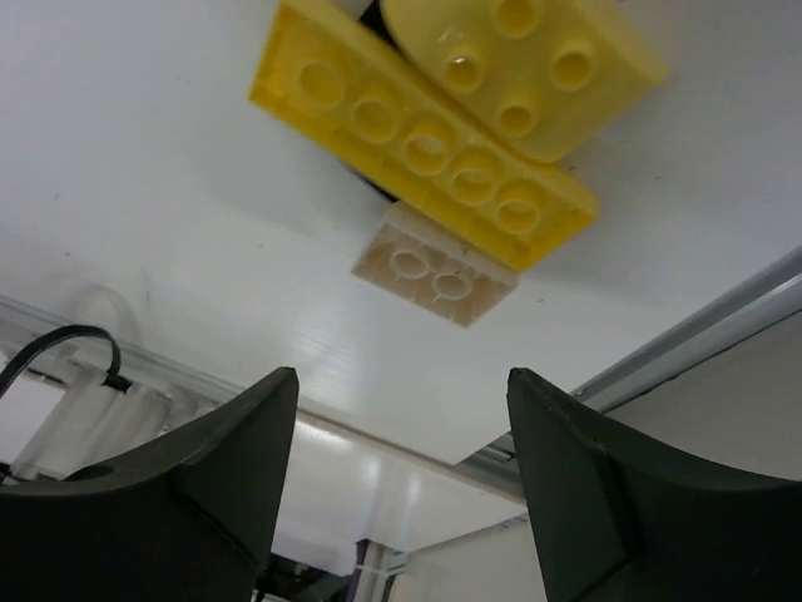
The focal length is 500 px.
the small pale brick at (432, 266) end-to-end length (centimeters)	4.7
larger camera distance the long yellow brick at (420, 144) or the small pale brick at (432, 266)	small pale brick
distance camera to the metal rail at (702, 339) (centimeters)	20.8
Euclidean distance the long yellow brick at (420, 144) to the metal rail at (702, 339) (centimeters)	15.4
